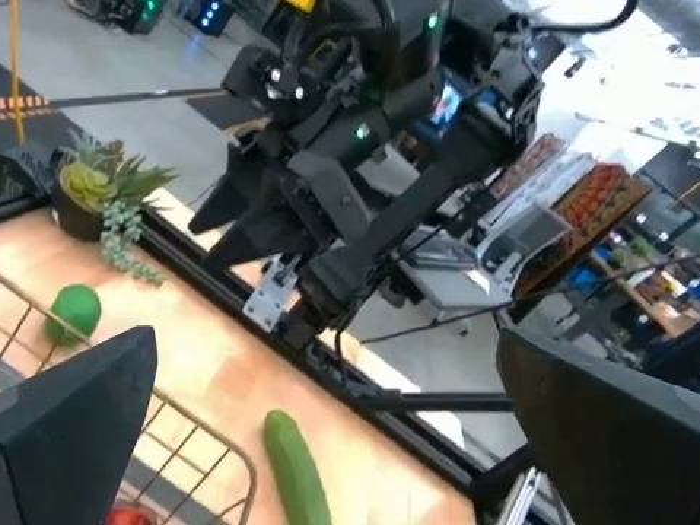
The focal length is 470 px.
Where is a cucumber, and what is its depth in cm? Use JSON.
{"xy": [296, 473], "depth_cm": 48.0}
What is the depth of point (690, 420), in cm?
6.2
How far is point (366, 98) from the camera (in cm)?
31.5
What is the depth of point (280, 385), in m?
0.619
